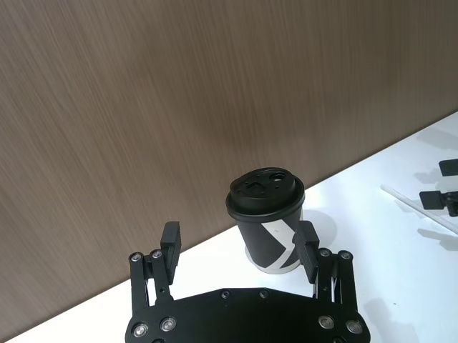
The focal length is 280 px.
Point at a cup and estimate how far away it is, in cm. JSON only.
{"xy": [265, 200], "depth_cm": 28.3}
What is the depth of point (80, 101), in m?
0.30
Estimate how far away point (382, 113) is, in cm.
50.9
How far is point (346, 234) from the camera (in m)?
0.36
